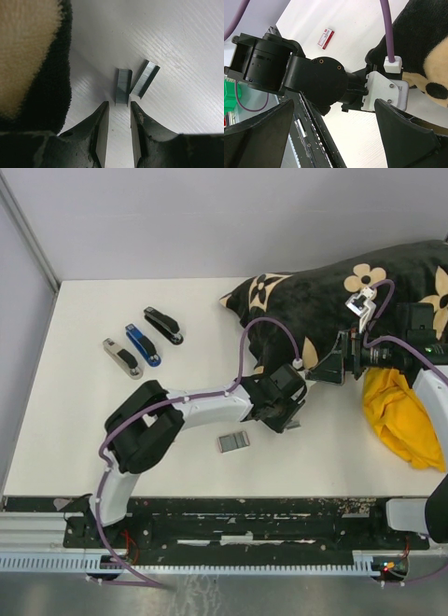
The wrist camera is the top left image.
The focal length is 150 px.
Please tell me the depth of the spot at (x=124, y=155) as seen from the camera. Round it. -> Approximately 7 inches
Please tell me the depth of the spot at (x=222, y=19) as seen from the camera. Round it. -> Approximately 5 inches
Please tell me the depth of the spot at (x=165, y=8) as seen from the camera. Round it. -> Approximately 5 inches
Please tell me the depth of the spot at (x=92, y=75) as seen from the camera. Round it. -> Approximately 6 inches
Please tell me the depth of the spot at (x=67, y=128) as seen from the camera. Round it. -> Approximately 6 inches
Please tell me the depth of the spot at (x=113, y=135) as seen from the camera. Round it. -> Approximately 7 inches
